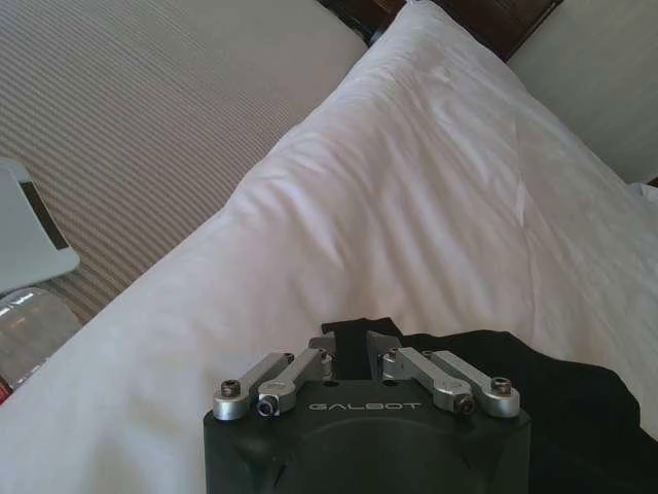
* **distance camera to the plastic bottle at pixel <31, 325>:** 29 cm
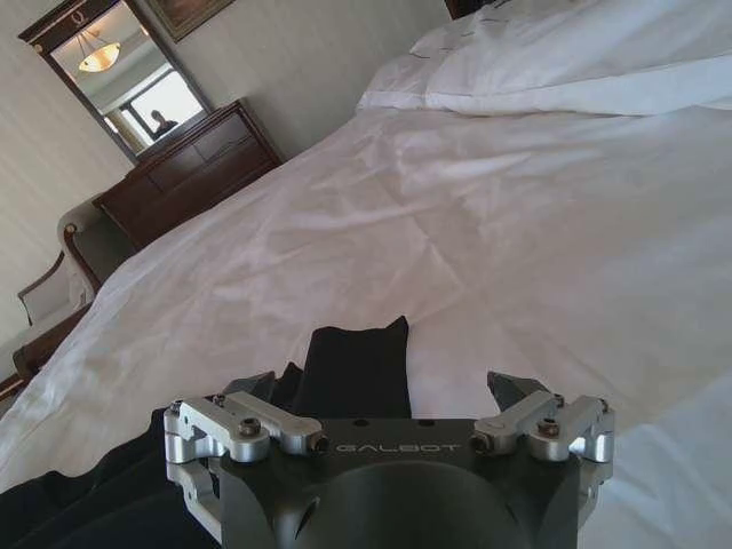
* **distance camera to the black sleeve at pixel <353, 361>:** 36 cm
